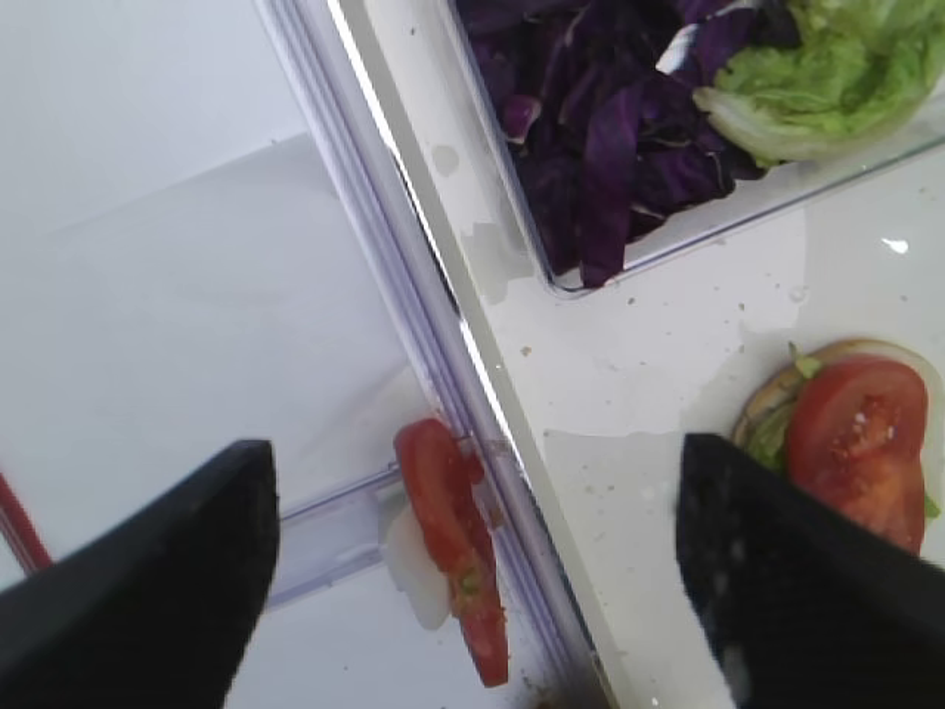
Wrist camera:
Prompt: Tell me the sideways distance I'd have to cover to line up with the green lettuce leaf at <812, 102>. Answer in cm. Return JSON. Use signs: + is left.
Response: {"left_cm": -11.7}

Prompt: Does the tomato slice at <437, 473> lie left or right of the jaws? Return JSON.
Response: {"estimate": "left"}

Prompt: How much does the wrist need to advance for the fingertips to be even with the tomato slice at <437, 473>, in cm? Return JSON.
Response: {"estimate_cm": 9.0}

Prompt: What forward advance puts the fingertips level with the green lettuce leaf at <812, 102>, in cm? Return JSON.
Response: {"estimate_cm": 15.7}

